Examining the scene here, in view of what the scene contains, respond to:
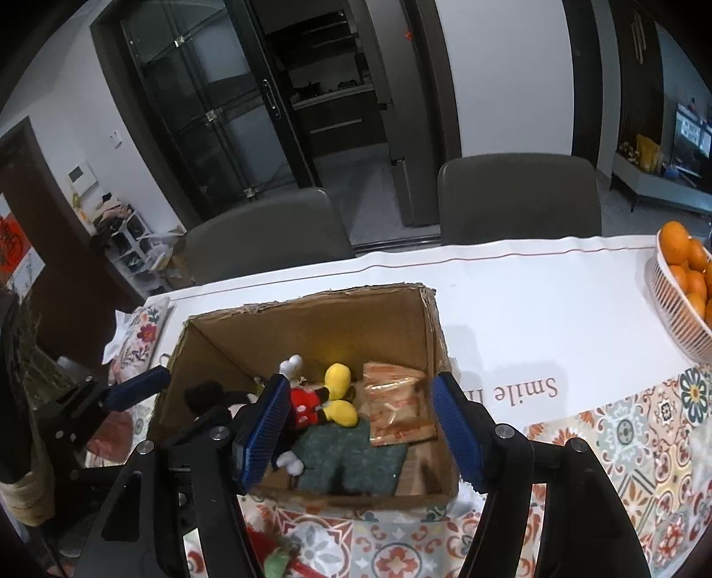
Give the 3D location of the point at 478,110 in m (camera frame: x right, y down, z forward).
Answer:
(0.481, -0.797, 0.828)

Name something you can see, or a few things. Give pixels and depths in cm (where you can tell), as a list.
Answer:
- orange snack packet (396, 409): 23.4 cm
- floral pillow (143, 338): 42.4 cm
- patterned tablecloth (623, 445)
- dark green cloth (352, 454): 22.4 cm
- Mickey Mouse plush (312, 400): 24.9 cm

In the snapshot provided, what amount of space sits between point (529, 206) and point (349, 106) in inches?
109.47

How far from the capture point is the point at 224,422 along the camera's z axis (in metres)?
0.13

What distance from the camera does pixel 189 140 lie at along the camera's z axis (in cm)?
105.3

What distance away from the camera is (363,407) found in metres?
0.28

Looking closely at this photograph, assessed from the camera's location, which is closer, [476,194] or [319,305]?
[319,305]

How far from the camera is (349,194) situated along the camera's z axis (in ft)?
7.07

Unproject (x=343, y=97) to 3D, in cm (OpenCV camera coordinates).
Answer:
(-17.2, -219.3, 226.8)

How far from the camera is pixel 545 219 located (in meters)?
0.41

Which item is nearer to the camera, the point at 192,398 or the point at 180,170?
the point at 192,398

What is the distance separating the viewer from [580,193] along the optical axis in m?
0.38

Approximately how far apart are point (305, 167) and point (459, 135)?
736 mm

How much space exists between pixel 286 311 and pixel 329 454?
0.14 m

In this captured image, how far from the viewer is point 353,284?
0.42 meters

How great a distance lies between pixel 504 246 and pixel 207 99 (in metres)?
1.42

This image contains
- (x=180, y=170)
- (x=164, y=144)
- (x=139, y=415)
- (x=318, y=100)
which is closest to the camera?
(x=139, y=415)

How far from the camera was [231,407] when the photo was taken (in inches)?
7.66
